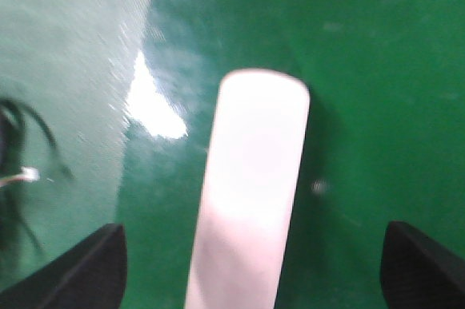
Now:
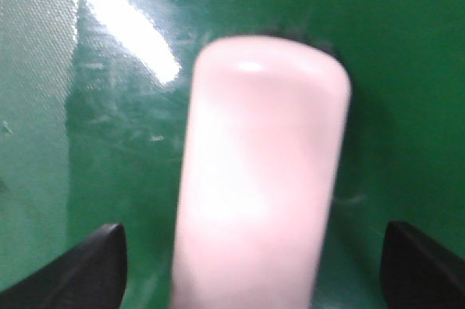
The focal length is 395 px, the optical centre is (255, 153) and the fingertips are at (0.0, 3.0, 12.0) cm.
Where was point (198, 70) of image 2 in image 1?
[222, 91]
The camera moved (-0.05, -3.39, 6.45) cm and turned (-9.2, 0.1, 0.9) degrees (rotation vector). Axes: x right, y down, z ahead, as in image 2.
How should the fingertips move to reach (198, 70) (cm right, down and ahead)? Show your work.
Same point in image 1: (222, 91)
Lens distortion: small
Without the rotation = (222, 91) rotated by (9.2, -0.1, -0.9) degrees = (218, 24)
Disparity in y = 24 - 70 = -46 px
Pixels from centre = 24 - 153 = -129 px
Depth = (focal length * move down - pixels from centre * move ahead) / disparity = (395 * (-3.39) - (-129) * 6.45) / (-46) = (-1339.05 - (-832.05)) / (-46) = -507 / (-46) = 11.0 cm
Right of the camera = (x - centre x) * depth / focal length = (198 - 255) * 11.0 / 395 = -1.6 cm
Down from the camera = (y - centre y) * depth / focal length = (70 - 153) * 11.0 / 395 = -2.3 cm
Offset = (right, down, depth) - fingertips = (-1.6, -2.3, 11.0) - (0.0, 3.0, 12.0) = (-1.6, -5.3, -1.0) cm
Is that point where the fingertips would close? no
